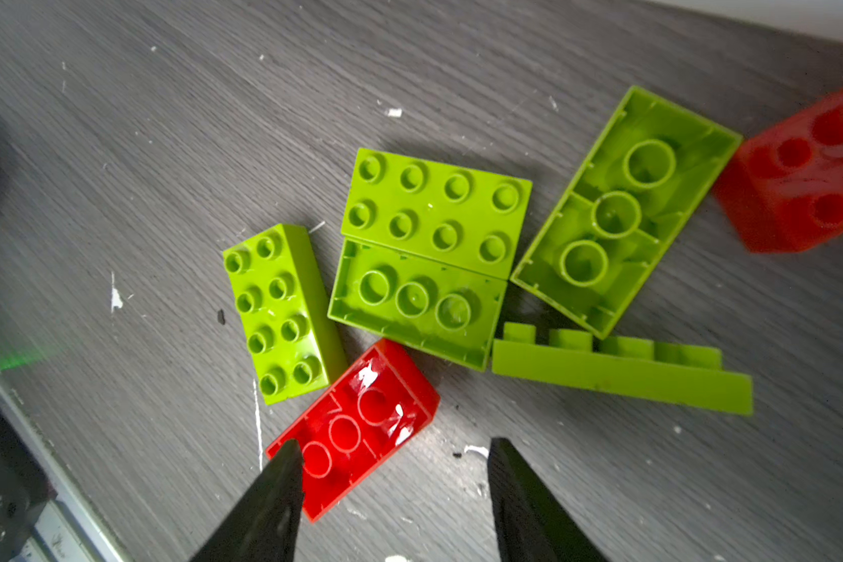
In this image, is the green lego near column 670, row 373 narrower than 4 centimetres? -> yes
What depth would a depth sensor at the camera report for the green lego near column 670, row 373? Measure in cm. -> 9.0 centimetres
Next, the distance between the lime green studded plastic brick near column 659, row 154 and the green lego near column 670, row 373. Measure in cm. -> 5.8 centimetres
I'd like the distance from the camera to the lime green studded plastic brick near column 659, row 154. Measure in cm. -> 10.0 centimetres
